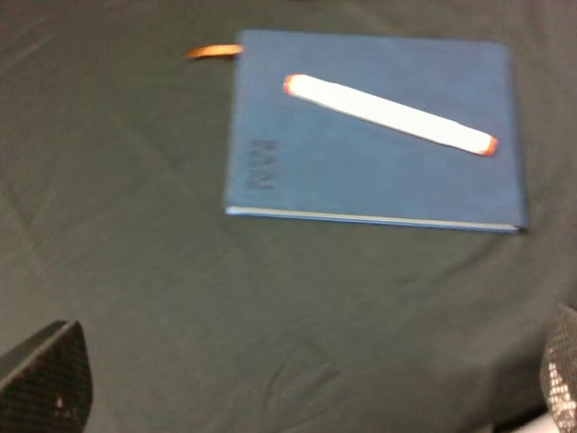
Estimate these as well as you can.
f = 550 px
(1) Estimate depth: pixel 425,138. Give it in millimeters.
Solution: Roughly 403 millimeters.
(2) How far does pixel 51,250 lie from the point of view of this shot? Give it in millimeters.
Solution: It's about 395 millimeters away.
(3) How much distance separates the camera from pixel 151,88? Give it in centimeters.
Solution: 43.8 centimeters from the camera.
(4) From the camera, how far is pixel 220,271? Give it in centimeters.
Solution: Maybe 39.0 centimeters.
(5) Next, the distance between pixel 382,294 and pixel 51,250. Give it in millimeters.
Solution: About 238 millimeters apart.
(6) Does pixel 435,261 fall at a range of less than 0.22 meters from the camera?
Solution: nope
